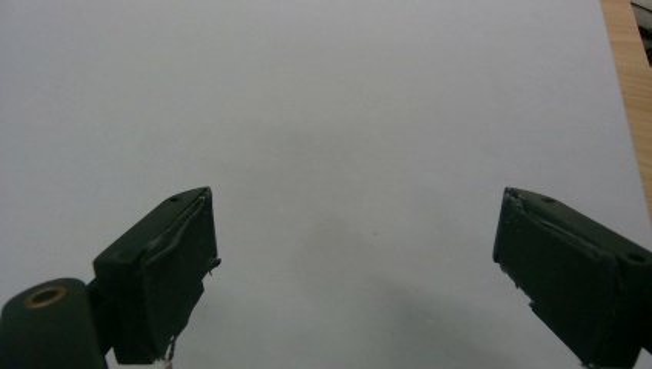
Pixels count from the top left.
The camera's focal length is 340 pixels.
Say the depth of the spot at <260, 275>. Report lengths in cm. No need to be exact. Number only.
14
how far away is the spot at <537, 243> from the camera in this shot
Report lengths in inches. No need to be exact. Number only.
3
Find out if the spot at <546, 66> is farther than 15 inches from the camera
No
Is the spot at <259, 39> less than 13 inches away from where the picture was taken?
Yes
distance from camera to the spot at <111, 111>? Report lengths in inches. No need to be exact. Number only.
7
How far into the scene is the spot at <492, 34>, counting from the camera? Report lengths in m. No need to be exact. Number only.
0.23
